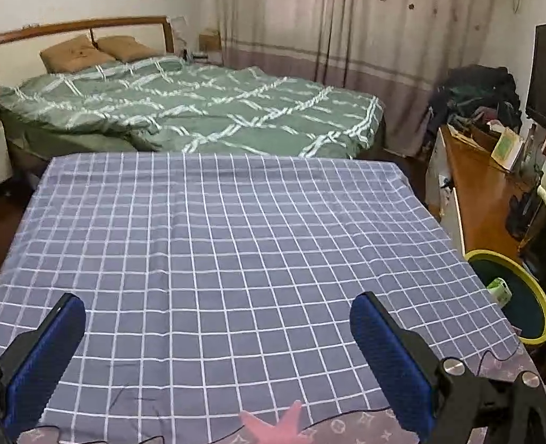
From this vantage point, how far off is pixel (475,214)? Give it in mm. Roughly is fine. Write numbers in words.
nine hundred eighty-two millimetres
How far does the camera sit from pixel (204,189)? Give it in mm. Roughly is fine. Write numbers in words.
four hundred ninety-six millimetres
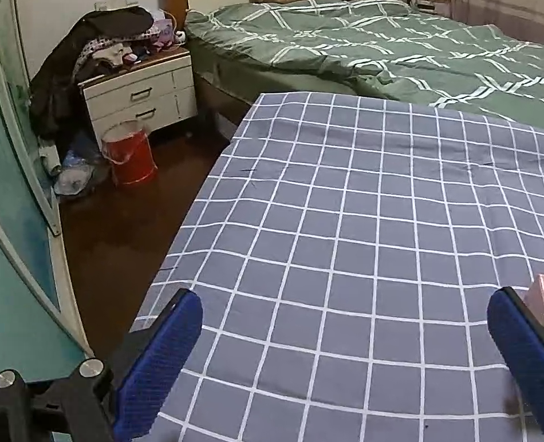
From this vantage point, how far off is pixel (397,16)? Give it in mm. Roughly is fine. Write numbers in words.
one thousand eight hundred seventeen millimetres
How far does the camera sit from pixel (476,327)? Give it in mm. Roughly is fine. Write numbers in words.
one hundred sixty-four millimetres
